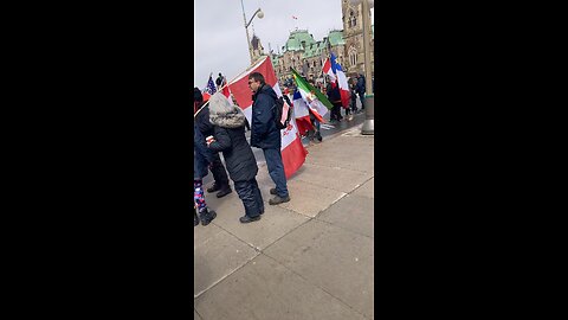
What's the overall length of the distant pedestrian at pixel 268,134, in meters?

Around 1.695 m.

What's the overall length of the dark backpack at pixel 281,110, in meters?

Around 0.447 m.

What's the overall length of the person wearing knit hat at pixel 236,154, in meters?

Around 1.606 m.

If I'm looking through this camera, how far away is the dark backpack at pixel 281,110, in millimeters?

Around 4900 mm.

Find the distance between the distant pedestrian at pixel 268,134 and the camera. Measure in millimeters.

Around 4775 mm.

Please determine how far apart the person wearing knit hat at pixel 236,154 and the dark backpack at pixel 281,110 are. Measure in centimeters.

Around 96.0 cm.

